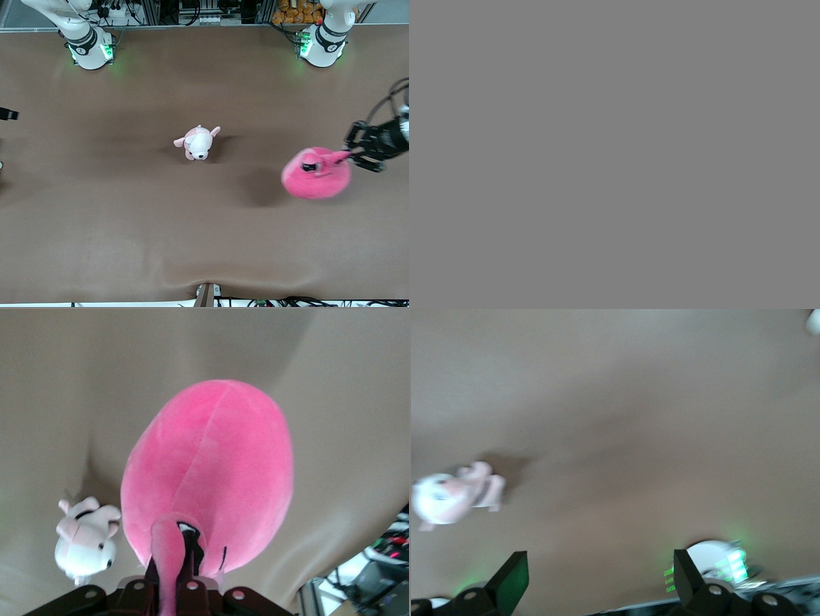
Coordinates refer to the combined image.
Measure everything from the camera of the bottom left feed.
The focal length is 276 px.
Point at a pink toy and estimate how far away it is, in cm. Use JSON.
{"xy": [209, 478], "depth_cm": 17.5}
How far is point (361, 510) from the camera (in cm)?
50.8
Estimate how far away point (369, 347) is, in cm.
37.1
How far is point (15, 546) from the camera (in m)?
0.813
